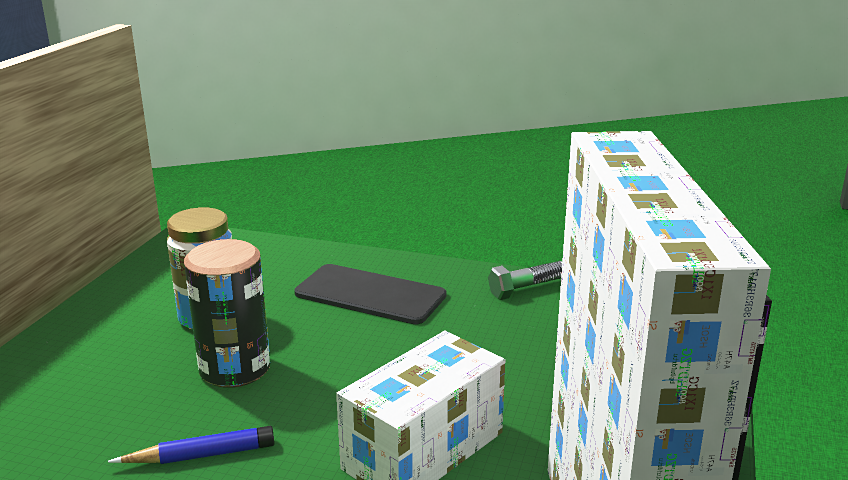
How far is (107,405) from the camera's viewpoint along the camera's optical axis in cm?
77.2

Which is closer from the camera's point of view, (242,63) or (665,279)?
(665,279)

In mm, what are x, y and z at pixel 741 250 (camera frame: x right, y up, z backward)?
(149, -5, -411)

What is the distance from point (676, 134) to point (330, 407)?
293.7 centimetres

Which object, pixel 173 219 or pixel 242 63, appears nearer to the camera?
pixel 173 219

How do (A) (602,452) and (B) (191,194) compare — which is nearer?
(A) (602,452)

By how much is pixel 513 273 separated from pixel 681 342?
0.533 meters

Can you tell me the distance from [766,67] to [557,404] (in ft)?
11.409

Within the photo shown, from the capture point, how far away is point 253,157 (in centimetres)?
321.8

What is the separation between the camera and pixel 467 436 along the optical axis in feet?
2.280

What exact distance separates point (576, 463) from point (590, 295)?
0.125m

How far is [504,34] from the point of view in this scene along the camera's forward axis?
3.313m

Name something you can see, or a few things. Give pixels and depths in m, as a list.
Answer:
- marker [202, 446]: 0.699 m
- box [650, 320]: 0.405 m

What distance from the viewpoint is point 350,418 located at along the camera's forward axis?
0.660m

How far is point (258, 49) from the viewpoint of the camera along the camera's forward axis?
3.064 m

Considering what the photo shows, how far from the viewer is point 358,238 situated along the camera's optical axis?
8.474 feet

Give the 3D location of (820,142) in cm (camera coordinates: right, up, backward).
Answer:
(151.8, 37.3, -335.0)

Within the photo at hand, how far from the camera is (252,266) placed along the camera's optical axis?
2.490 feet
